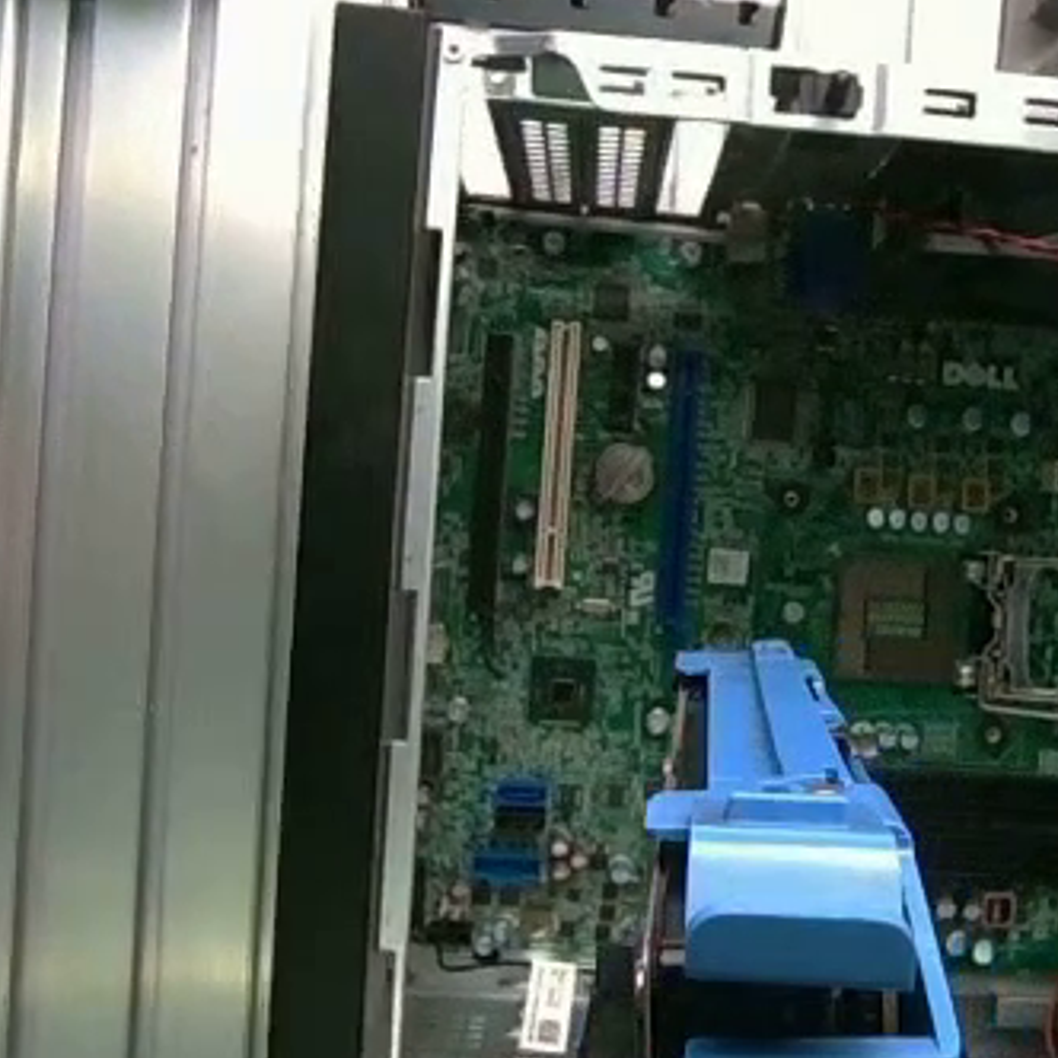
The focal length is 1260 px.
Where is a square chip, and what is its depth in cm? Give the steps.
Pixel: (900, 632)
Edges: (839, 619), (967, 619)
Span in pixels = 967 − 839 = 128 px
True span ≈ 4.3 cm
Depth = focal length × true span / span in pixels = 1260 × 4.3 / 128 = 42.3 cm
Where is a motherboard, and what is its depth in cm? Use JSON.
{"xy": [715, 441], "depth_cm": 41.8}
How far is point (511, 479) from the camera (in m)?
0.410
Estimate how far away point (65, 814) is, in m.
0.421
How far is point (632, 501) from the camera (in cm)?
41.1
